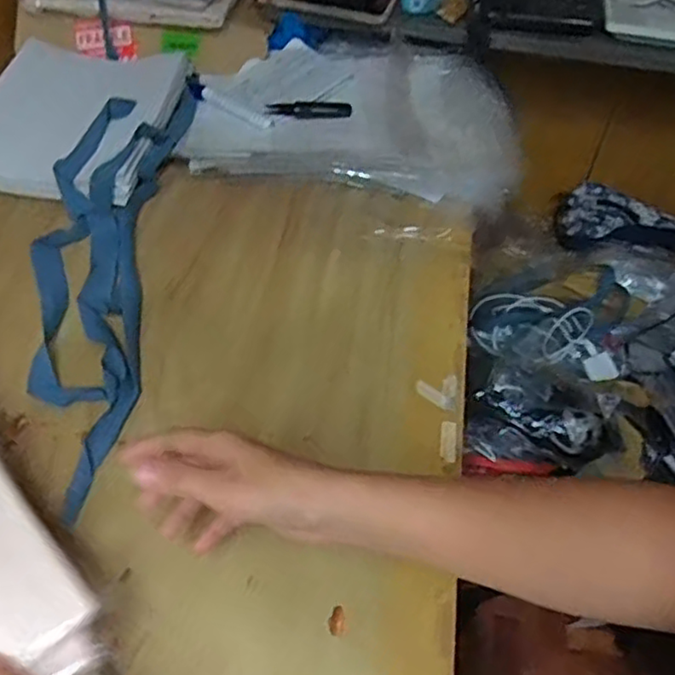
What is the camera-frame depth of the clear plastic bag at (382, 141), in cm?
80.2
